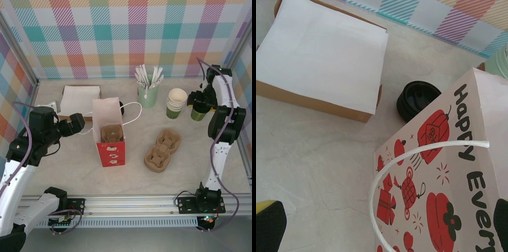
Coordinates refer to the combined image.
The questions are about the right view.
What is the remaining forward travel for the fingers to reach the round black plastic lid at (417, 99) (cm)? No need to be exact. Spell it out.

thirty-six centimetres

What lateral offset do the fingertips have to make up to be aligned with the round black plastic lid at (417, 99) (cm)? No need to be exact. Spell it out.

right by six centimetres

